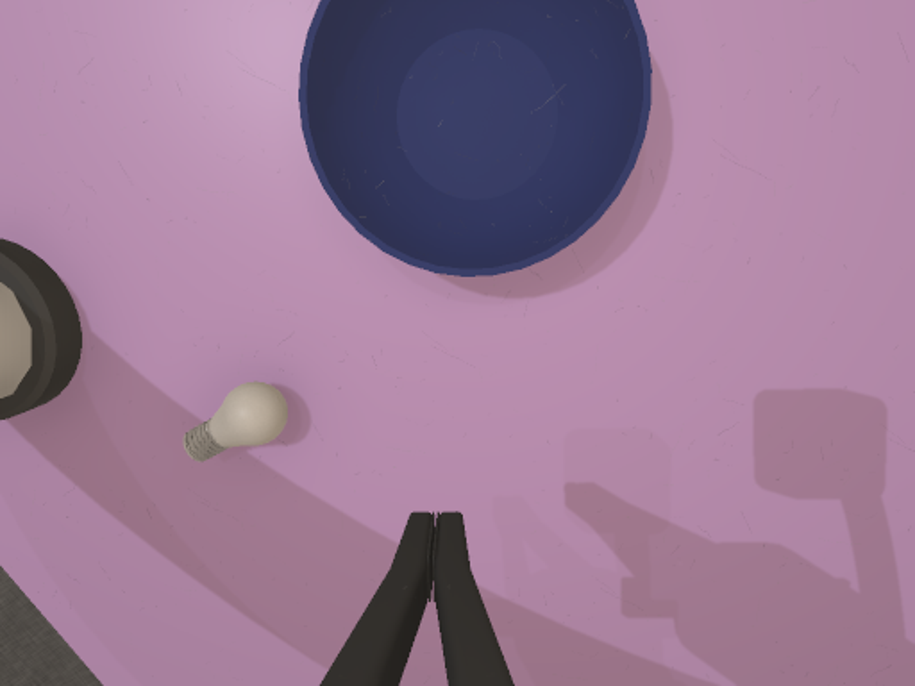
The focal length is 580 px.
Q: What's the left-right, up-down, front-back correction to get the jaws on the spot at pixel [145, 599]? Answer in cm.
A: 16.9 centimetres left, then 11.6 centimetres down, then 14.0 centimetres forward
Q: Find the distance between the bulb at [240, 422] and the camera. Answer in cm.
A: 25.9 centimetres
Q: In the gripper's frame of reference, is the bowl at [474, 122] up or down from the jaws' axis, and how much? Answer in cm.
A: 12.9 centimetres up
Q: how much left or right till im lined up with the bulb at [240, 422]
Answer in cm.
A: 9.3 centimetres left
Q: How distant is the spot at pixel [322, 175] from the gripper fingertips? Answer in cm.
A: 14.0 centimetres
